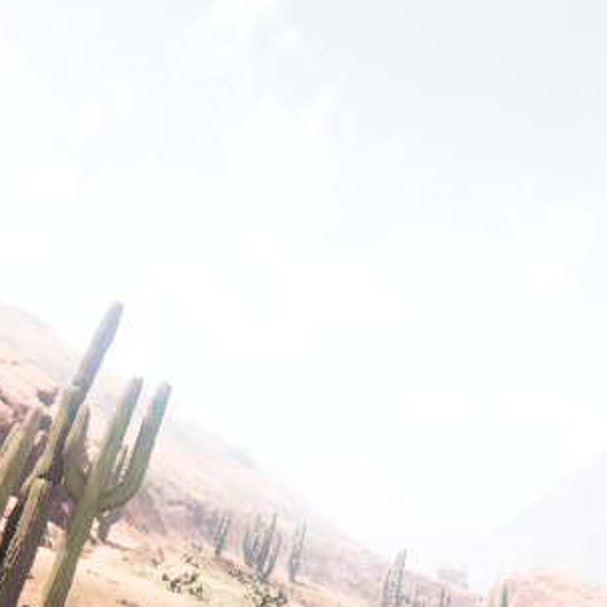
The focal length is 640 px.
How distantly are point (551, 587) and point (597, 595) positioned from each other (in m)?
1.58

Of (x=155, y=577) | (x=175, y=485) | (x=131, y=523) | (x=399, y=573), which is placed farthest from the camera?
(x=175, y=485)

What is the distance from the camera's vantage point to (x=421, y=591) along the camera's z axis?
68434 millimetres

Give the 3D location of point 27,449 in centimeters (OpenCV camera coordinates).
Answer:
(-303, 155, 690)

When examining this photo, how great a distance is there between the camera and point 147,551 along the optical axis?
22.1m

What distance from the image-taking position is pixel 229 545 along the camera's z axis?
62.6 meters

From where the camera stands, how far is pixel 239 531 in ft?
215

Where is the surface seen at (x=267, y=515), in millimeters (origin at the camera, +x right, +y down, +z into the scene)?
(-4944, 22994, 76742)

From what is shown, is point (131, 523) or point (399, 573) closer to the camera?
point (131, 523)

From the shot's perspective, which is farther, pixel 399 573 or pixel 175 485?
pixel 175 485

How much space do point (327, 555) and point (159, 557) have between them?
51.7m

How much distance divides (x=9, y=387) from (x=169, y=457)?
58.2 meters

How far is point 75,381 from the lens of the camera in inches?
319

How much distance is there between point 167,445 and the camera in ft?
255

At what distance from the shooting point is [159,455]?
72.7 metres

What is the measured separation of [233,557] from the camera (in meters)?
59.9

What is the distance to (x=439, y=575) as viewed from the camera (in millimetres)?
81637

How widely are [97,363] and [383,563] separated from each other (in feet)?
224

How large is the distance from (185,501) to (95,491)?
58.4m

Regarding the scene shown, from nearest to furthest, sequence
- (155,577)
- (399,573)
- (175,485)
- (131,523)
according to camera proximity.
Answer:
(155,577)
(131,523)
(399,573)
(175,485)

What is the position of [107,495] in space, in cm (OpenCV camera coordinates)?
(-232, 216, 757)

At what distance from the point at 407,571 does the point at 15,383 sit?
58.7 meters
